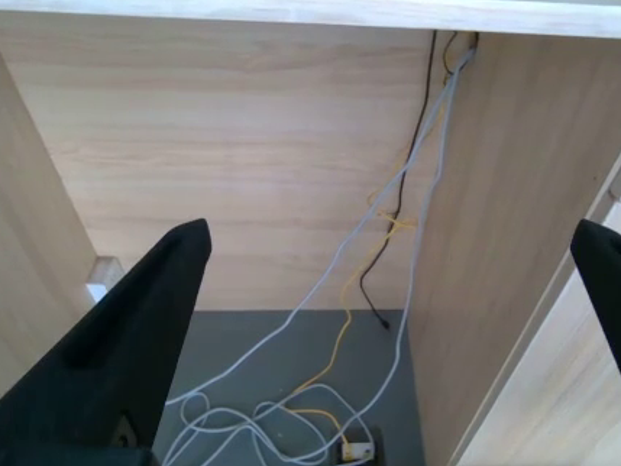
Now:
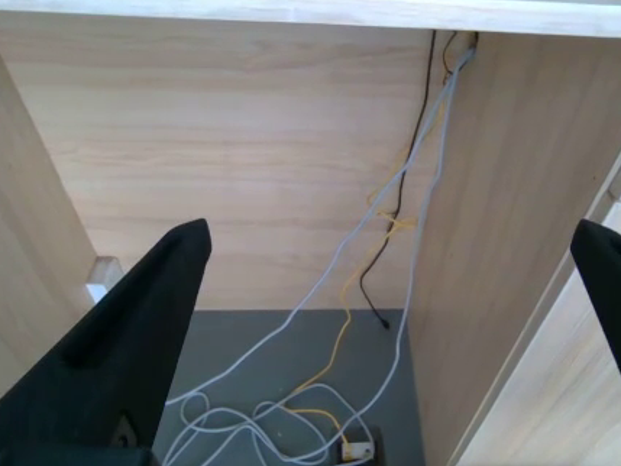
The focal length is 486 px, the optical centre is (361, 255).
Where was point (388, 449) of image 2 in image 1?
[388, 449]
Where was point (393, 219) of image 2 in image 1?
[393, 219]
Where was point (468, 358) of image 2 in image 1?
[468, 358]
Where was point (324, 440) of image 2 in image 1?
[325, 441]
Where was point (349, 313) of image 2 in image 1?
[349, 313]
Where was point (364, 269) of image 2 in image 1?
[364, 270]
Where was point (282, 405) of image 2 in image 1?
[283, 406]
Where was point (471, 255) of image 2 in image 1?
[471, 255]
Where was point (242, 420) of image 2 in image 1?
[242, 420]
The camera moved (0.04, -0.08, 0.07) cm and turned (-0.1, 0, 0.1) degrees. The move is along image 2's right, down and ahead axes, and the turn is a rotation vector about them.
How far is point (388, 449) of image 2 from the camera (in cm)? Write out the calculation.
In image 1: (388, 449)
Lens distortion: small
With the camera's turn undone = (388, 449) rotated by (0.1, 0, -0.1) degrees = (388, 448)
Parallax in y = 448 - 449 = -1 px, too small to triangulate
Estimated depth: about 104.0 cm
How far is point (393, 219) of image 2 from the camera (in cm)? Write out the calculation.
In image 1: (393, 219)
Lens distortion: small
With the camera's turn undone = (393, 219) rotated by (0.1, 0, -0.1) degrees = (393, 218)
Parallax in y = 218 - 219 = -1 px, too small to triangulate
Estimated depth: about 103.2 cm
